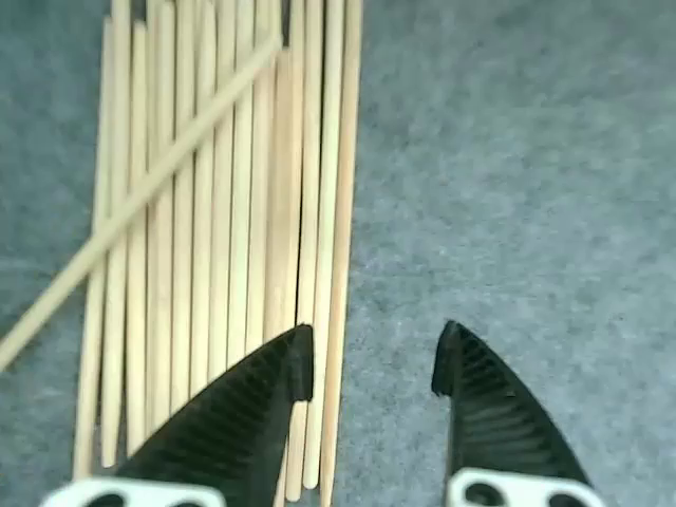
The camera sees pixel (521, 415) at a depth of 9.2 cm.
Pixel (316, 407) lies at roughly 17.0 cm from the camera.
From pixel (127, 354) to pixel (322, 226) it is 7.9 cm.
